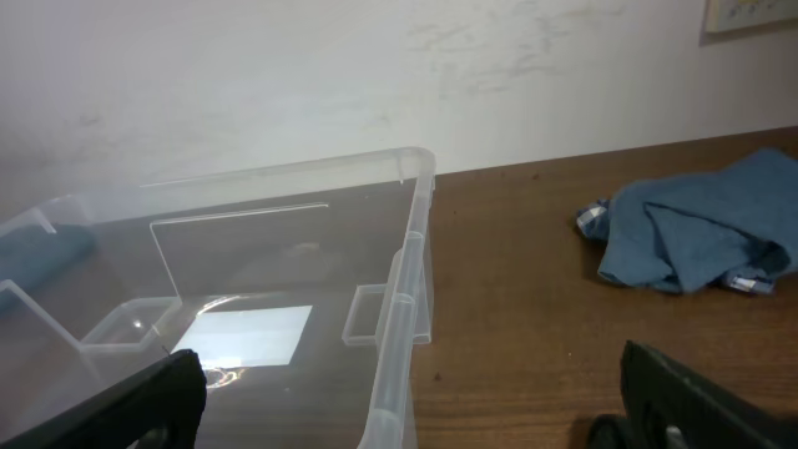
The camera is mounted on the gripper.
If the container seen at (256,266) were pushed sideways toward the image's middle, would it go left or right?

right

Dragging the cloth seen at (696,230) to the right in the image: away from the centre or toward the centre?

away from the centre

